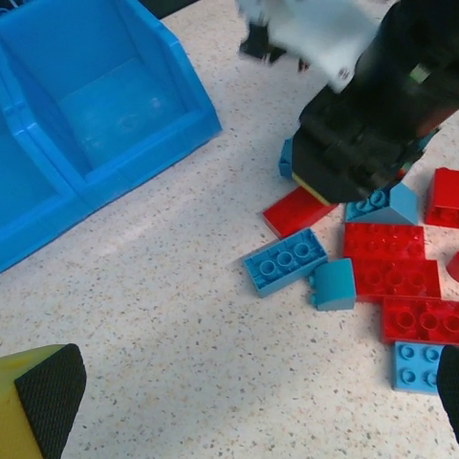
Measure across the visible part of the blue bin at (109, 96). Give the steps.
Physical size: about 15.0 cm
Edge pixels: (25, 126), (176, 38)
Apparent size = sqrt((176 - 25)^2 + (126 - 38)^2) = 175 px
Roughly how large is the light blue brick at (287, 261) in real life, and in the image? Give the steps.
Physical size: about 6.4 cm
Edge pixels: (252, 278), (322, 245)
Apparent size = sqrt((322 - 252)^2 + (278 - 245)^2) = 77 px
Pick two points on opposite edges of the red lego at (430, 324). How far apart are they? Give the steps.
Physical size: about 3.2 cm
Edge pixels: (430, 343), (432, 299)
Apparent size = sqrt((432 - 430)^2 + (343 - 299)^2) = 44 px
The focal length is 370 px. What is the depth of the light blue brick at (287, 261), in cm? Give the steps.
Depth = focal length * physical size / apparent size = 370 * 6.4 / 77 = 30.8 cm
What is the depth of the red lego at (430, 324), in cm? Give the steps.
Depth = focal length * physical size / apparent size = 370 * 3.2 / 44 = 26.9 cm
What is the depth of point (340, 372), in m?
0.28
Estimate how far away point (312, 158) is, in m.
0.23
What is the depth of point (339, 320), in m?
0.30
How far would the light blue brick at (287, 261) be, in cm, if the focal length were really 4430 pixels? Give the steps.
Depth = focal length * physical size / apparent size = 4430 * 6.4 / 77 = 368.2 cm
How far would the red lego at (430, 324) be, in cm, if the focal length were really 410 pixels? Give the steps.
Depth = focal length * physical size / apparent size = 410 * 3.2 / 44 = 29.8 cm
